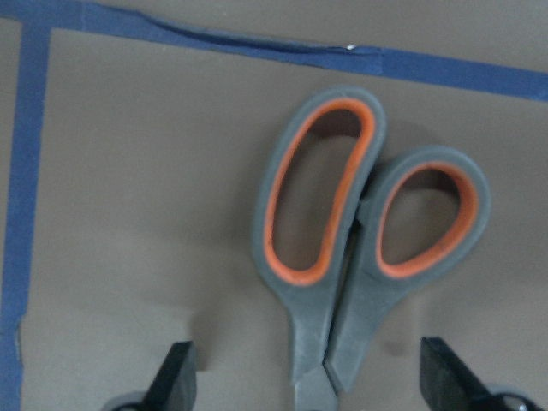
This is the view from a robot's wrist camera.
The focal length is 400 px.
Which one, up or down in the camera frame, makes the tool point straight at the scissors located at (336,314)? Reply in plain English.
Answer: From the wrist cam's viewpoint, getting the tool on the scissors located at (336,314) means going up.
Could you estimate how far the scissors located at (336,314) is from the camera? Reply in plain English.
Answer: Measured from the camera, the scissors located at (336,314) is 14.5 centimeters away.
How far does the scissors located at (336,314) sit to either side of the jaws? Reply in plain English.
Answer: The horizontal offset in the image from the tool tip to the scissors located at (336,314) is 1.0 centimeters to the right.
